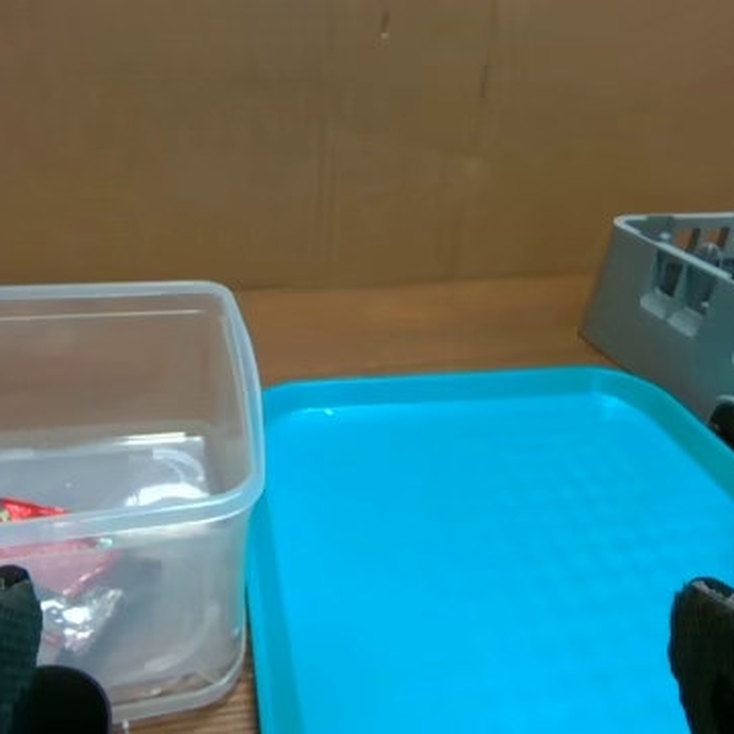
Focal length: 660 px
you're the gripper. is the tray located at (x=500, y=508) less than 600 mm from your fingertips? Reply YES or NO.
YES
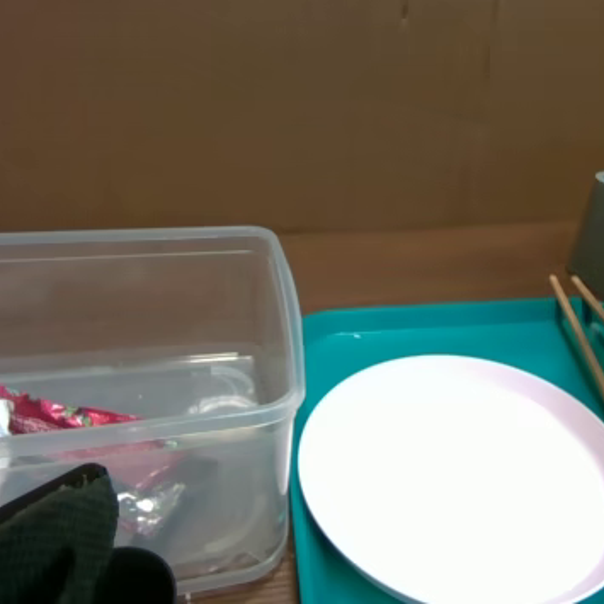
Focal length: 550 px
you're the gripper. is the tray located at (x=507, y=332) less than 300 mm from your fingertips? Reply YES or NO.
NO
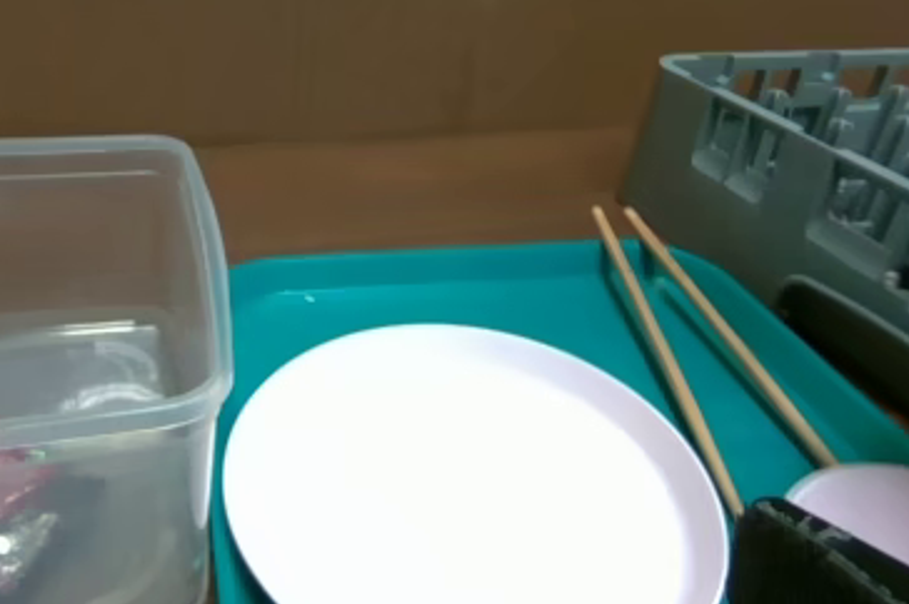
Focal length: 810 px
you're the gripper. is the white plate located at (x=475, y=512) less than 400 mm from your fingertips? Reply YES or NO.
YES
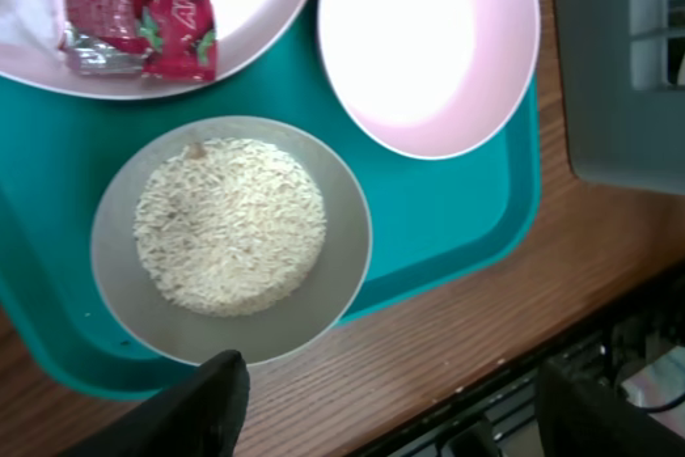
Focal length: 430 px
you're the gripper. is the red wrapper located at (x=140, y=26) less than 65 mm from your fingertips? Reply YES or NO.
NO
